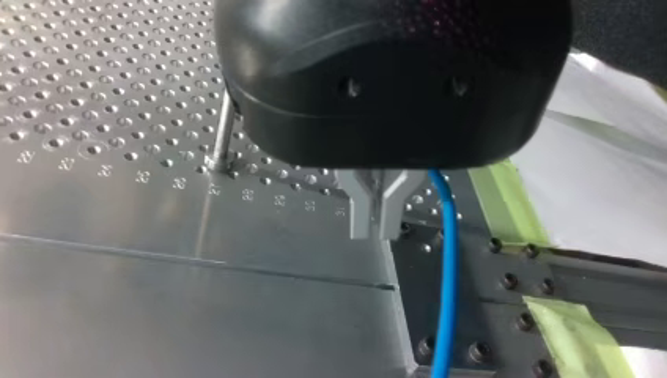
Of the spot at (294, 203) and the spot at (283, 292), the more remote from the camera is the spot at (294, 203).
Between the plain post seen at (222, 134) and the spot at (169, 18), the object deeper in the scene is the spot at (169, 18).
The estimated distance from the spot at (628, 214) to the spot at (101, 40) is 46.0 centimeters.
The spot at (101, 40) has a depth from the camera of 35.2 centimeters.
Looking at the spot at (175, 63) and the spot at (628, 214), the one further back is the spot at (628, 214).
